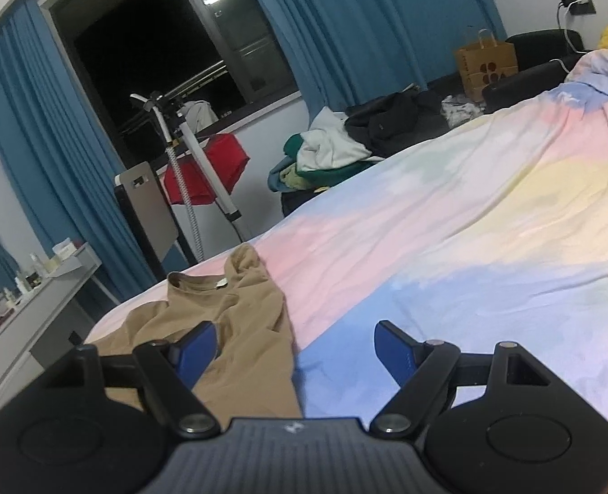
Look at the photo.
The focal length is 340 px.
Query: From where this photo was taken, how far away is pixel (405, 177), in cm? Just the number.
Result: 59.8
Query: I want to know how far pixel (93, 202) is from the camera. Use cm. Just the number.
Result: 167.0
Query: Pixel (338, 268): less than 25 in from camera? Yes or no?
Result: Yes
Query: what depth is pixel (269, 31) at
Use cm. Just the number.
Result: 156.2
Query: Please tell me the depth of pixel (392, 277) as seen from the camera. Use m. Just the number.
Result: 0.398
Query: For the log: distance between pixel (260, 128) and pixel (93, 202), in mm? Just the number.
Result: 1071
